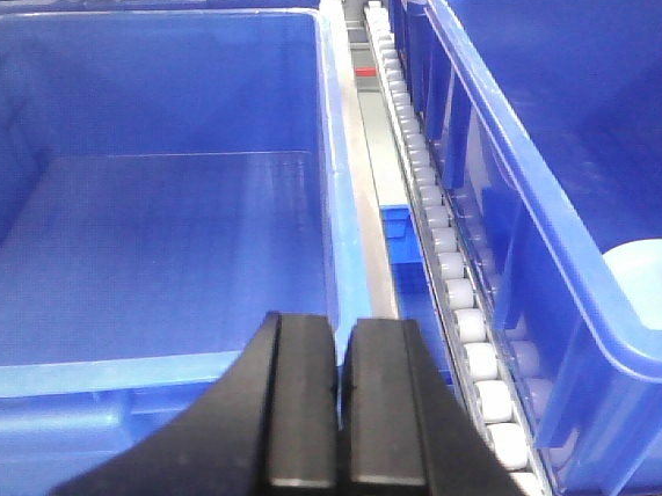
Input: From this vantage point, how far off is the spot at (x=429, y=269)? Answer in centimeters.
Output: 54.7 centimeters or so.
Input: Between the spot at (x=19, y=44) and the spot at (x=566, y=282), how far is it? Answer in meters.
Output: Roughly 0.526 meters in a straight line.
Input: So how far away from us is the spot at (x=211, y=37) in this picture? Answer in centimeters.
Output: Roughly 55.5 centimeters.
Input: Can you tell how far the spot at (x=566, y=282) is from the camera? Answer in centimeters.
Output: Looks like 29.1 centimeters.
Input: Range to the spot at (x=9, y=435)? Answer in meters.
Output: I'd say 0.246 meters.
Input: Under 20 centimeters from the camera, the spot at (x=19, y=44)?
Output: No
